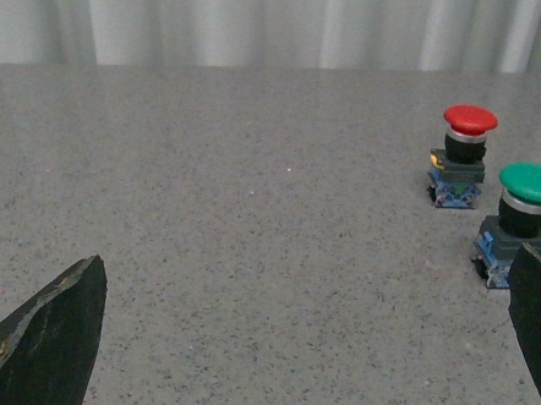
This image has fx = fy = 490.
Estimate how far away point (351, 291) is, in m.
0.31
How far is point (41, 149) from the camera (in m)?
0.47
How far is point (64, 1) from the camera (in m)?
0.68
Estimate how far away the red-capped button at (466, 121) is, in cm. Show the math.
Real span ≈ 3.6 cm
Edge pixels: (447, 121), (497, 121)
Span in the image = 497 − 447 = 50 px
Depth = focal length × real span ÷ span in the image = 490 × 3.6 ÷ 50 = 35.3 cm
